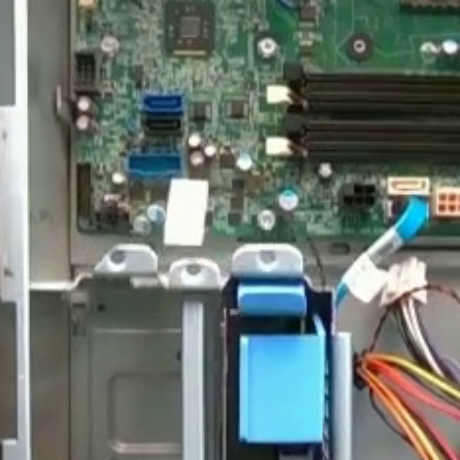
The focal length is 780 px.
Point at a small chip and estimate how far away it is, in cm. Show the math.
Position in the image: (189, 22)
Edge pixels: (189, 0), (189, 56)
Size in the image = 56 - 0 = 56 px
Physical size ≈ 2.3 cm
Depth = focal length · physical size / size in the image = 780 · 2.3 / 56 = 32.0 cm
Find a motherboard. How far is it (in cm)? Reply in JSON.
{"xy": [325, 28], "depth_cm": 32.5}
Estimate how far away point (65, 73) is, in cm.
31.6
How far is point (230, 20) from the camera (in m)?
0.324
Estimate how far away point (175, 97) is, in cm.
31.9
